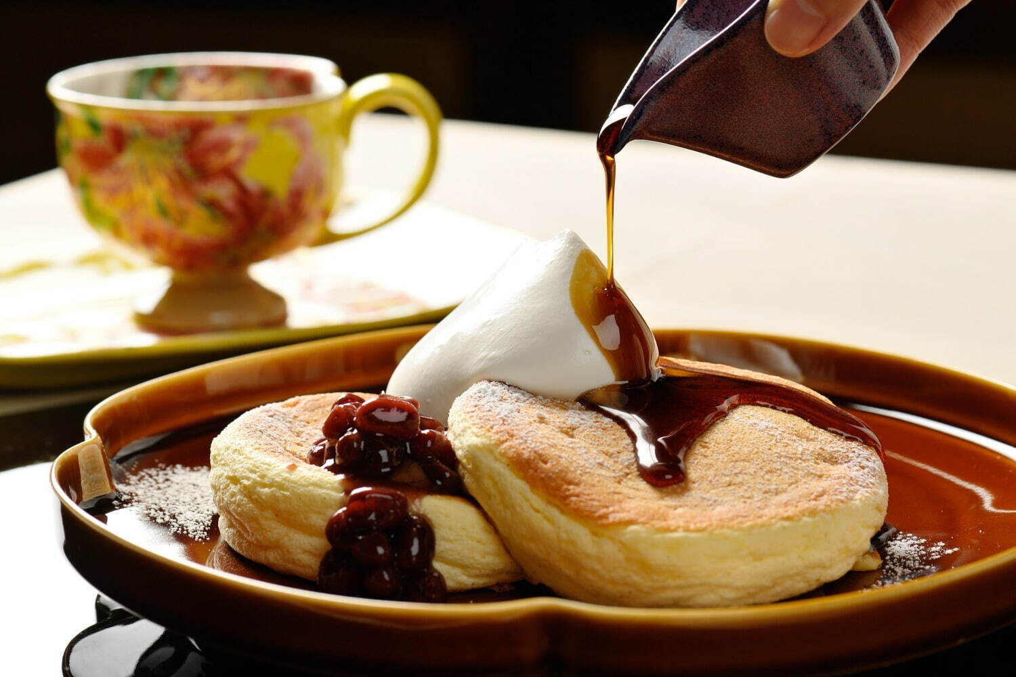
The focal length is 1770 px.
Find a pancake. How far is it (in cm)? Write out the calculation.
Location: (676, 532)
Edges: (463, 478), (878, 526)
Apparent span = √((878 − 463)² + (526 − 478)²) = 418 px
Real span ≈ 8.6 cm
Depth = focal length × real span / apparent span = 1770 × 8.6 / 418 = 36.4 cm
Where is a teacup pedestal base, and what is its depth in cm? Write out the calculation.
Location: (209, 304)
Edges: (135, 308), (284, 300)
Apparent span = √((284 − 135)² + (308 − 300)²) = 149 px
Real span ≈ 4.6 cm
Depth = focal length × real span / apparent span = 1770 × 4.6 / 149 = 54.6 cm
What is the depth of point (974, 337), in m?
0.55
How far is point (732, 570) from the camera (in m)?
0.35
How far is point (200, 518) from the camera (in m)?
0.40
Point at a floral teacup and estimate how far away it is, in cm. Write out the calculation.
Location: (217, 168)
Edges: (71, 183), (437, 144)
Apparent span = √((437 − 71)² + (183 − 144)²) = 368 px
Real span ≈ 11.4 cm
Depth = focal length × real span / apparent span = 1770 × 11.4 / 368 = 54.8 cm
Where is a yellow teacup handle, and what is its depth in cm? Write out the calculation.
Location: (404, 101)
Edges: (371, 230), (397, 75)
Apparent span = √((397 − 371)² + (230 − 75)²) = 157 px
Real span ≈ 5.3 cm
Depth = focal length × real span / apparent span = 1770 × 5.3 / 157 = 59.8 cm
